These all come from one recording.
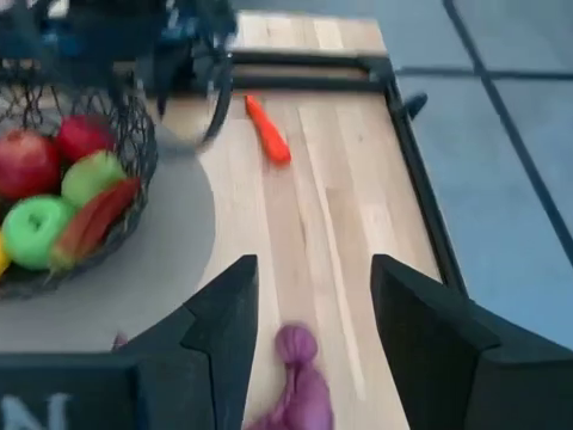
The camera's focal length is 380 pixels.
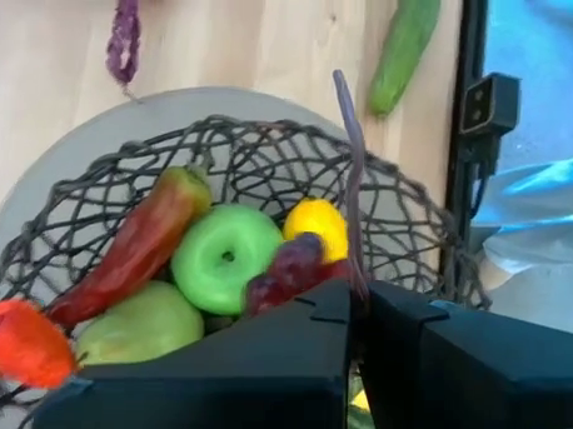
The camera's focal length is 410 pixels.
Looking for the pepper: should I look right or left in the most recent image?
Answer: Left
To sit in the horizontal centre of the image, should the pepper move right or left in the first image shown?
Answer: Right
